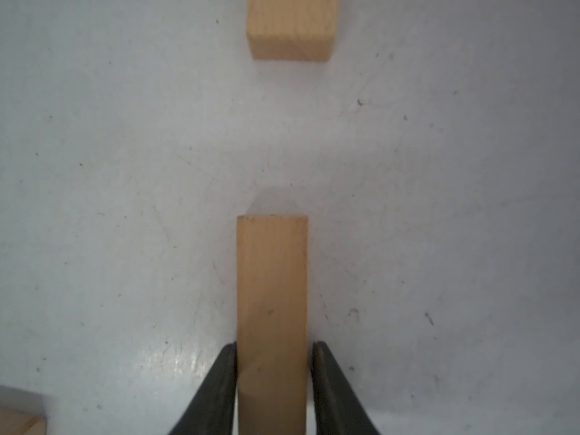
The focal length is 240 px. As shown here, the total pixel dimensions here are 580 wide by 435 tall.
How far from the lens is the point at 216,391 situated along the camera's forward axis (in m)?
0.07

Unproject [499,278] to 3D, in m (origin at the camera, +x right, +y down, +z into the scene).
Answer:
(0.077, 0.021, 0.095)

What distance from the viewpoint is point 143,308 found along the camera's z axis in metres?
0.10

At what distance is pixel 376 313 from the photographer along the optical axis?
9.6 cm

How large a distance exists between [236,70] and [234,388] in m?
0.11

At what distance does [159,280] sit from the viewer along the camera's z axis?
9.5cm

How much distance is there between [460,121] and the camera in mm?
92

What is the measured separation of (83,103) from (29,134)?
0.03 meters

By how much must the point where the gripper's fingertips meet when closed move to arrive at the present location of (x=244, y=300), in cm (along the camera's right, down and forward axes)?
(-1.0, -2.5, -1.4)

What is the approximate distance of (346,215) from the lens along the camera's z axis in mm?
94

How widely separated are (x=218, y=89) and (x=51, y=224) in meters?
0.09

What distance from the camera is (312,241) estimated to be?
0.310 ft

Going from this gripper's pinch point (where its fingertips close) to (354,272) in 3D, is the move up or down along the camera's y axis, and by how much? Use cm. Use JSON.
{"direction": "up", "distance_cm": 3.1}

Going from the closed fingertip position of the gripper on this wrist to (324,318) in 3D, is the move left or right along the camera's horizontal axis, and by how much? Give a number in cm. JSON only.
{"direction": "right", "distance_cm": 1.9}

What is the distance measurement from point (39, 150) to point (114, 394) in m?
0.10

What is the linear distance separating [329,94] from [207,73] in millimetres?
46

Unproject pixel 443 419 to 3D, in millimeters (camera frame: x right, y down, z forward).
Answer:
(59, 73, 98)

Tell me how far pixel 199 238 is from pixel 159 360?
0.167ft

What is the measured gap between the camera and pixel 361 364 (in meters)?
0.10

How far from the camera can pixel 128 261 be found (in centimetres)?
9.5

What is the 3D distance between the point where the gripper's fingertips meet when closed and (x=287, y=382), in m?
0.01

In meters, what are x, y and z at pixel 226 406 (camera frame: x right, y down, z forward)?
(-0.019, 0.054, 0.073)
